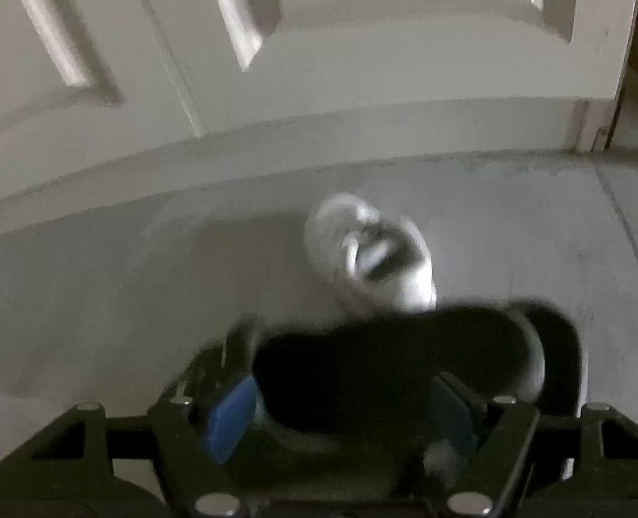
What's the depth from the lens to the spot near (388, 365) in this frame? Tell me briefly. Close to 256 millimeters.
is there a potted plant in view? no, there isn't
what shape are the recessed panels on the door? they look roughly rectangular with beveled edges.
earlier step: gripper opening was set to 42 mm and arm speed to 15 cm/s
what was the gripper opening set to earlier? 42 mm
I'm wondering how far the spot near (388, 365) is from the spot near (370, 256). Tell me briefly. roughly 81 millimeters
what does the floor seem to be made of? maybe concrete or smooth tile
